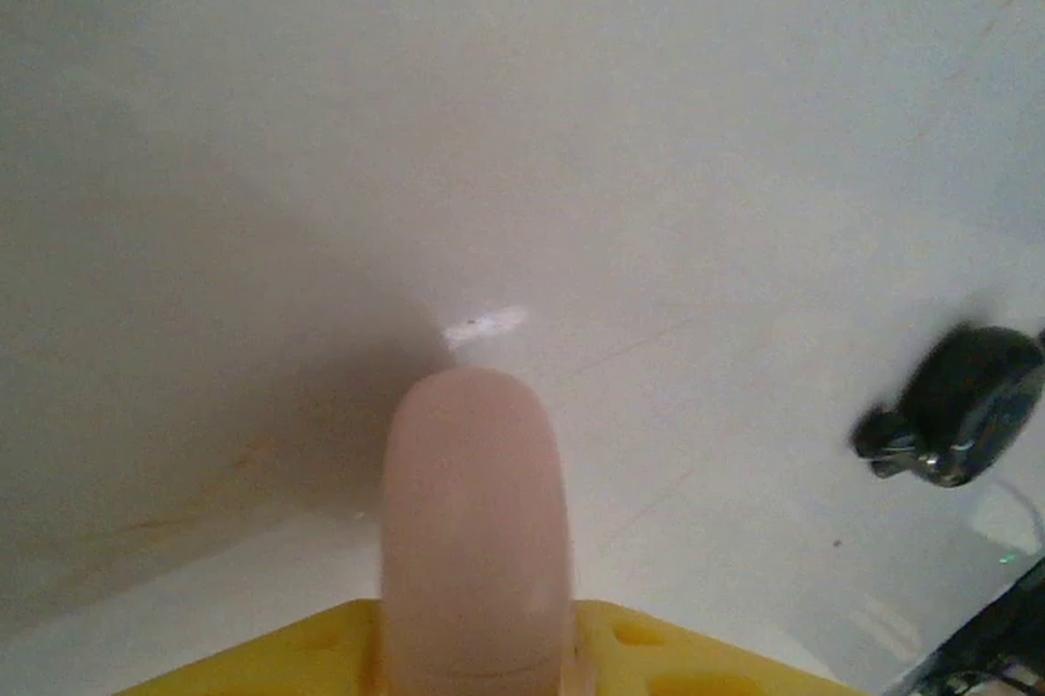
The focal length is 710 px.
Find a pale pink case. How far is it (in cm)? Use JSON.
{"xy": [476, 485], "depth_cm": 7.1}
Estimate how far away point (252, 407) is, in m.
0.088
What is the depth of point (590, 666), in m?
0.073
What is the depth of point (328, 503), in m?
0.103
